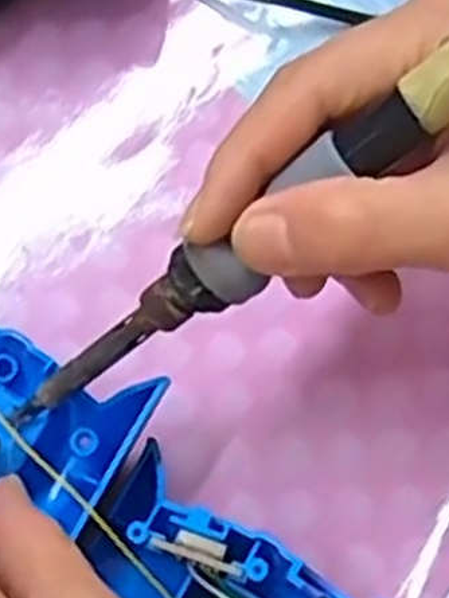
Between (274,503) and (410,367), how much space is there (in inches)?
2.28

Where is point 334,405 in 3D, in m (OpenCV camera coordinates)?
(0.034, 0.032, 0.318)

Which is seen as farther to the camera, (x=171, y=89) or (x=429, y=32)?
(x=171, y=89)

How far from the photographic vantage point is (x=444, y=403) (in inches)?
12.48

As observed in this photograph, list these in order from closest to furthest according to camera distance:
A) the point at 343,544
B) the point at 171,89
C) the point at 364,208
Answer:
the point at 364,208, the point at 343,544, the point at 171,89

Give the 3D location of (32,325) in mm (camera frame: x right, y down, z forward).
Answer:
(-59, 8, 324)

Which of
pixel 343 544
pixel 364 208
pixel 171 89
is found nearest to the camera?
pixel 364 208

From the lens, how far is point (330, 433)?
31.6 centimetres

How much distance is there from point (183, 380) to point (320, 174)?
0.106m

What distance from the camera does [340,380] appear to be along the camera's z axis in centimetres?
32.0

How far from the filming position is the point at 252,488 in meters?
0.313

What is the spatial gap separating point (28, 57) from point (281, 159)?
15.1 cm

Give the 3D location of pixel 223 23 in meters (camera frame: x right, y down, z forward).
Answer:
(0.000, -0.098, 0.363)

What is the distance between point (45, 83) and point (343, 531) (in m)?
0.175

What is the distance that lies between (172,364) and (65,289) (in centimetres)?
4.2

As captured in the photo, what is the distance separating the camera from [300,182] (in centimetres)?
23.3

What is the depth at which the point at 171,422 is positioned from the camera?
0.315m

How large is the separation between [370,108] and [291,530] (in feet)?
0.445

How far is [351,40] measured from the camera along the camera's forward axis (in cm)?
23.6

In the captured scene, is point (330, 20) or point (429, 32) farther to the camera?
point (330, 20)

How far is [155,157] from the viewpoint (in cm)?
34.2

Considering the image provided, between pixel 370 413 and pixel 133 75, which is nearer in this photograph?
pixel 370 413

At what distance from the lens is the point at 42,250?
332 millimetres
